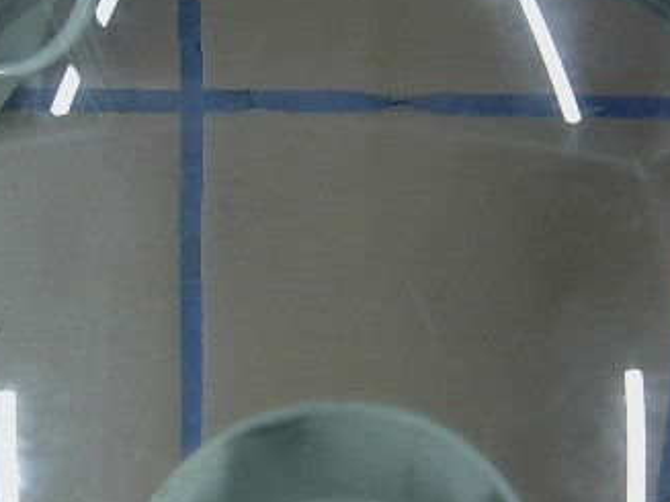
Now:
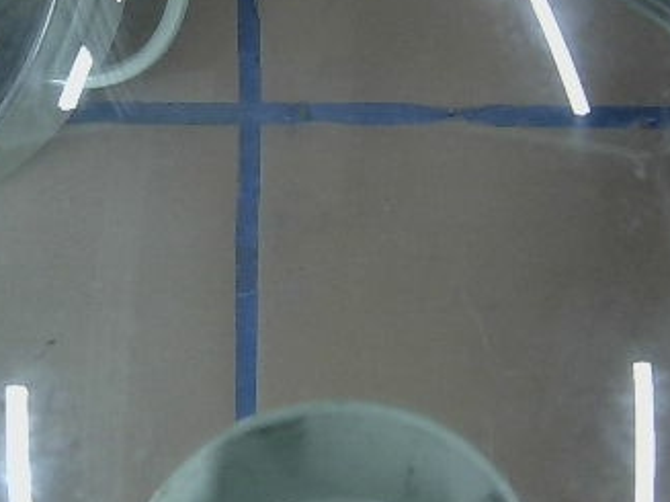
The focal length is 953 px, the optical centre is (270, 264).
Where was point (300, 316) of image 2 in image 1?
[246, 306]
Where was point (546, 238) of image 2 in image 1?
[493, 228]
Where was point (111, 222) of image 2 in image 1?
[55, 210]
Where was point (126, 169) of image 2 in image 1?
[68, 157]
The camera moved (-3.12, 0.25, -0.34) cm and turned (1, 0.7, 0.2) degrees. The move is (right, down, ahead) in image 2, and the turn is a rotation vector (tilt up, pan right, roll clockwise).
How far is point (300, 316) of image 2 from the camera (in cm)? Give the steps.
Match in image 1: (246, 306)
Lens distortion: small
With the camera's turn undone = (246, 306) rotated by (-1, -0.7, -0.2) degrees = (234, 323)
Shift in x = 234 − 300 = -66 px
Pixels from centre = 234 − 270 = -36 px
Depth = (focal length × move right − pixels from centre × move ahead) / shift = (953 × (-3.12) − (-36) × (-0.34)) / (-66) = (-2973.36 − 12.24) / (-66) = -2985.6 / (-66) = 45.2 cm
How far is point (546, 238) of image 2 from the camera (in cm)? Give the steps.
Match in image 1: (493, 228)
Lens distortion: small
With the camera's turn undone = (493, 228) rotated by (-1, -0.7, -0.2) degrees = (481, 244)
Shift in x = 481 − 546 = -65 px
Pixels from centre = 481 − 270 = 211 px
Depth = (focal length × move right − pixels from centre × move ahead) / shift = (953 × (-3.12) − 211 × (-0.34)) / (-65) = (-2973.36 − (-71.74)) / (-65) = -2901.62 / (-65) = 44.6 cm
